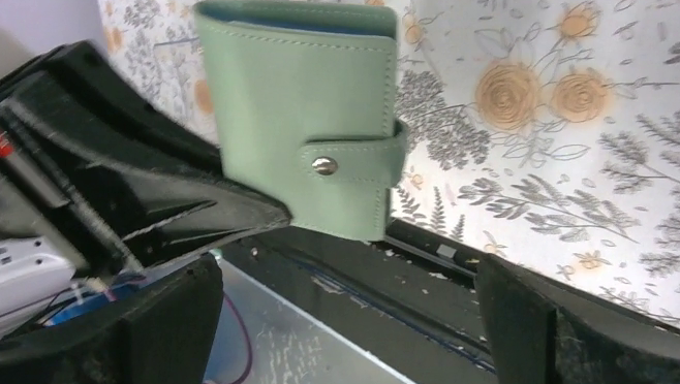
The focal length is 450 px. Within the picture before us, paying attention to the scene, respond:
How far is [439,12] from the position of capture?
11.25 inches

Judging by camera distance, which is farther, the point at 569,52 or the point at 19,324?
the point at 19,324

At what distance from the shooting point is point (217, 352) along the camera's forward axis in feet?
2.335

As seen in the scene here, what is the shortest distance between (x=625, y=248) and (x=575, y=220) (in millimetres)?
30

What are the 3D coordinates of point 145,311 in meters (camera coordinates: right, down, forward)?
(-0.041, 0.025, 0.095)

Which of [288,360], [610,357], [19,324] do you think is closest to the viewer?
[610,357]

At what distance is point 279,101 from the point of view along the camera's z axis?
17.0 centimetres

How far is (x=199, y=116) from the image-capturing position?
53.6 centimetres

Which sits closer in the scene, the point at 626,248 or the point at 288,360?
the point at 626,248

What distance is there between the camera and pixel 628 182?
0.773ft

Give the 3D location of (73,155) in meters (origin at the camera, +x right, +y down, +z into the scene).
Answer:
(-0.113, -0.016, 0.192)

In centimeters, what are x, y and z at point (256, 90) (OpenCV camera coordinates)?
(-3.1, -3.8, 17.0)

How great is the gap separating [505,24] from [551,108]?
0.056 metres

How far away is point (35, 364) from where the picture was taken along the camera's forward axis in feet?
0.207

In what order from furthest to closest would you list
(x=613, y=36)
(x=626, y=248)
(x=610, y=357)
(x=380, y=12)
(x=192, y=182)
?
1. (x=626, y=248)
2. (x=613, y=36)
3. (x=192, y=182)
4. (x=380, y=12)
5. (x=610, y=357)

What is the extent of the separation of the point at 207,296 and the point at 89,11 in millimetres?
738

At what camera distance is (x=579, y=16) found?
231mm

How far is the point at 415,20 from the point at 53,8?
0.624m

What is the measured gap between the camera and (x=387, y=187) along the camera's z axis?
18.7cm

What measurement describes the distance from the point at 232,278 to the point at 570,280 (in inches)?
17.12

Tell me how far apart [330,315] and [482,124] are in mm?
263

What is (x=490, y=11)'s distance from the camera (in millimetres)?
263

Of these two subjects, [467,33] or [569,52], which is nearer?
[569,52]
